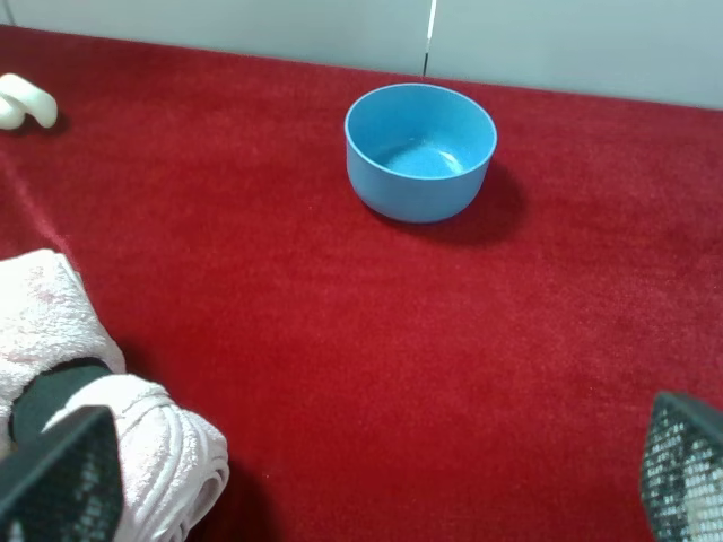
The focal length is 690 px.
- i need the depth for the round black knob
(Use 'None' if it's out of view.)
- None
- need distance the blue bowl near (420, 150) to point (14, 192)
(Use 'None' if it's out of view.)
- approximately 31.7 centimeters
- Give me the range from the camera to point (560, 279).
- approximately 50.1 centimeters
